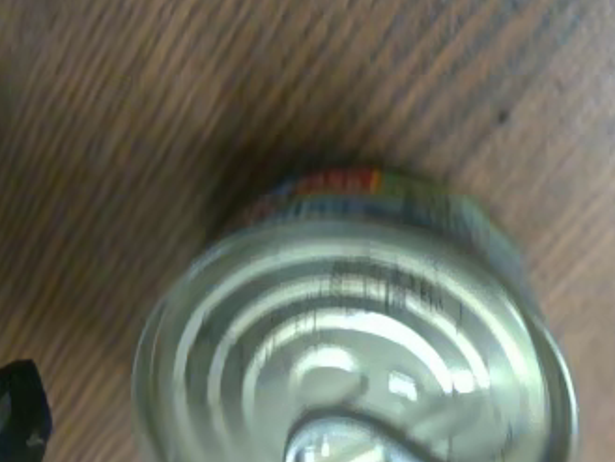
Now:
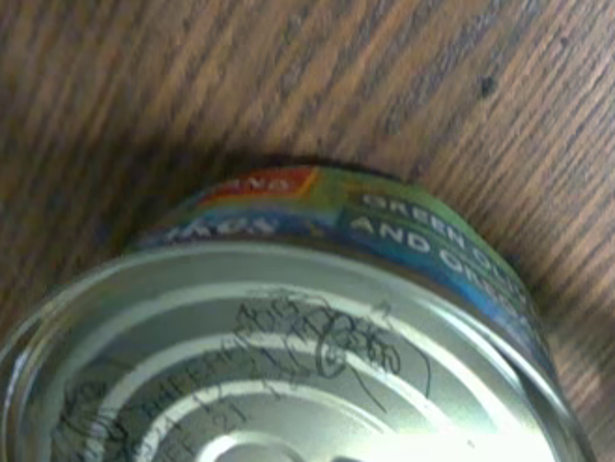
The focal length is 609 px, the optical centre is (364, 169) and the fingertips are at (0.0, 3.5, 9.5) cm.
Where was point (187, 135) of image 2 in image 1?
[277, 142]
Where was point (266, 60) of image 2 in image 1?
[342, 90]
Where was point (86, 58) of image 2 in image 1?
[204, 82]
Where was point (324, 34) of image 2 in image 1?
[386, 74]
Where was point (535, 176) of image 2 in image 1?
[536, 184]
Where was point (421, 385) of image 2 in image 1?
[456, 324]
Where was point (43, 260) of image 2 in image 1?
[154, 231]
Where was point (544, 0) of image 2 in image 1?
[549, 59]
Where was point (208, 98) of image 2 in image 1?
[296, 115]
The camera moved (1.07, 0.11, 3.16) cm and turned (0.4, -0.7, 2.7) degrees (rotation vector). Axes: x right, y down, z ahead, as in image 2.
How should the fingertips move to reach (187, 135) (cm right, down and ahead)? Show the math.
Match in image 1: (277, 142)
Lens distortion: small
With the camera's turn undone = (277, 142) rotated by (-0.4, 0.7, -2.7) degrees = (284, 150)
Disparity in x = 284 − 187 = 97 px
Pixels from centre = 284 − 364 = -80 px
Depth = (focal length × move right − pixels from centre × move ahead) ÷ disparity = (609 × 1.07 − (-80) × 3.16) ÷ 97 = (651.63 − (-252.8)) ÷ 97 = 904.43 ÷ 97 = 9.3 cm
Right of the camera = (x − centre x) × depth ÷ focal length = (187 − 364) × 9.3 ÷ 609 = -2.7 cm
Down from the camera = (y − centre y) × depth ÷ focal length = (135 − 169) × 9.3 ÷ 609 = -0.5 cm
Offset = (right, down, depth) − fingertips = (-2.7, -0.5, 9.3) − (0.0, 3.5, 9.5) = (-2.7, -4.0, -0.2) cm
Is that point where the fingertips would close? no
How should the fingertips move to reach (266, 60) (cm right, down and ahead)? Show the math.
Match in image 1: (342, 90)
Lens distortion: small
With the camera's turn undone = (342, 90) rotated by (-0.4, 0.7, -2.7) degrees = (346, 95)
Disparity in x = 346 − 266 = 80 px
Pixels from centre = 346 − 364 = -18 px
Depth = (focal length × move right − pixels from centre × move ahead) ÷ disparity = (609 × 1.07 − (-18) × 3.16) ÷ 80 = (651.63 − (-56.88)) ÷ 80 = 708.51 ÷ 80 = 8.9 cm
Right of the camera = (x − centre x) × depth ÷ focal length = (266 − 364) × 8.9 ÷ 609 = -1.4 cm
Down from the camera = (y − centre y) × depth ÷ focal length = (60 − 169) × 8.9 ÷ 609 = -1.6 cm
Offset = (right, down, depth) − fingertips = (-1.4, -1.6, 8.9) − (0.0, 3.5, 9.5) = (-1.4, -5.1, -0.6) cm
Is that point where the fingertips would close? no
